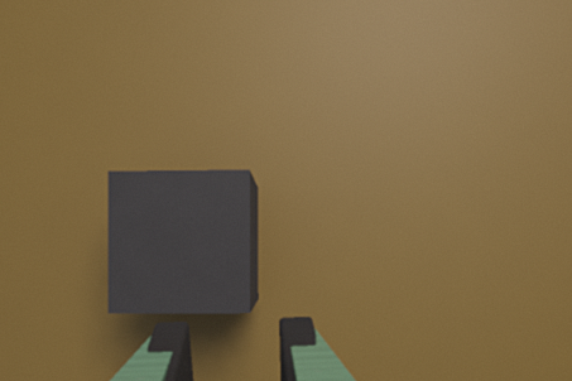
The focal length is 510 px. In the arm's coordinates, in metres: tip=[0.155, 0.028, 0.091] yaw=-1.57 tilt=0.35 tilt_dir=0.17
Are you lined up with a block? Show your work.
Block: at (182, 241)
Going straight down, the gripper lands at: (256, 311)
Gap right in the image ≈ -0.020 m
Gap up in the image ≈ 0.028 m
Image right, in the arm's axes = (cos(yaw), sin(yaw)) = (cos(-1.57), sin(-1.57)) = (0.001, -1.000)
Image up, in the arm's axes = (-sin(yaw), cos(yaw)) = (1.000, 0.001)
Move = gap right · image right + gap up · image up = -0.020 · (0.001, -1.000) + 0.028 · (1.000, 0.001) = (0.028, 0.020) m
Target = tip + move = (0.155, 0.028) + (0.028, 0.020) = (0.183, 0.048) m
Distance to move = √(0.028² + 0.020²) = 0.034 m
Lined up (within 0.02 m)? 0.034 ≥ 0.02, so no
